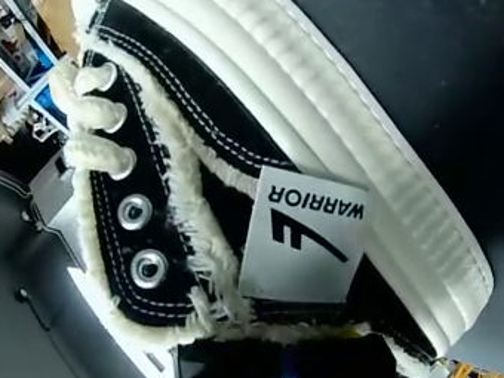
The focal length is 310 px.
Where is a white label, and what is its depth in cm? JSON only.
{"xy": [304, 236], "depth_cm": 8.7}
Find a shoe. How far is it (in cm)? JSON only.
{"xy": [206, 82], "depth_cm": 8.9}
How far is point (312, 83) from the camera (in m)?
0.087
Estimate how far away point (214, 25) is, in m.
0.083
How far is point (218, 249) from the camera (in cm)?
8.8
